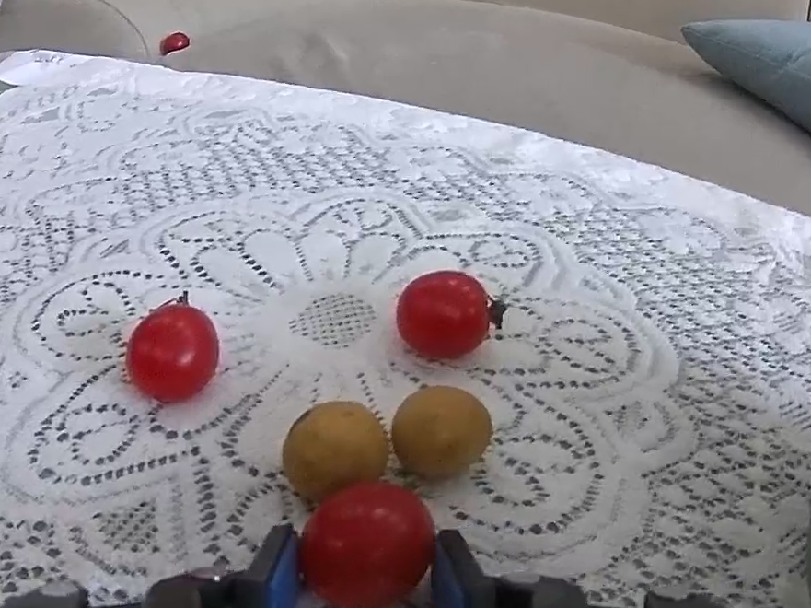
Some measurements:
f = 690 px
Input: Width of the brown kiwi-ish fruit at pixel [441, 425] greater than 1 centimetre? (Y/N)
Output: Y
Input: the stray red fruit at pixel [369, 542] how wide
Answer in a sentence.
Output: The real width of the stray red fruit at pixel [369, 542] is roughly 2.6 centimetres.
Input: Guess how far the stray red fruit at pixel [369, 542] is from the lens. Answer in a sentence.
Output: From the viewpoint of this photo, the stray red fruit at pixel [369, 542] is 13.7 centimetres away.
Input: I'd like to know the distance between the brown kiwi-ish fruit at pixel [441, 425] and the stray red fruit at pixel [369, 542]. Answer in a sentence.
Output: The real-world distance between the brown kiwi-ish fruit at pixel [441, 425] and the stray red fruit at pixel [369, 542] is approximately 5.7 centimetres.
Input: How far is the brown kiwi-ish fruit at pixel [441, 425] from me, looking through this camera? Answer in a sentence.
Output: The brown kiwi-ish fruit at pixel [441, 425] sits 18.6 centimetres from the camera.
